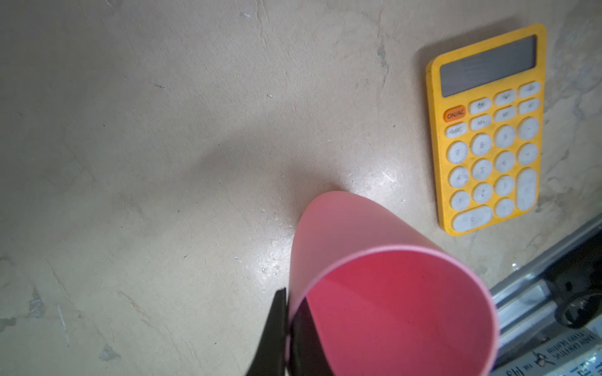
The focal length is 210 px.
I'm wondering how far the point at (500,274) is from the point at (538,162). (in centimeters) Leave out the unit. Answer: 10.5
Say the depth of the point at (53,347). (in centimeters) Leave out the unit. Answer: 18.6
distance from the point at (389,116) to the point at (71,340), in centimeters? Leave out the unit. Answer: 32.8
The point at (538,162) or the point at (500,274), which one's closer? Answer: point at (538,162)
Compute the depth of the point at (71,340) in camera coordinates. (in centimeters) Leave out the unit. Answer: 18.5
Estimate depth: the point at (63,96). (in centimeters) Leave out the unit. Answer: 15.0
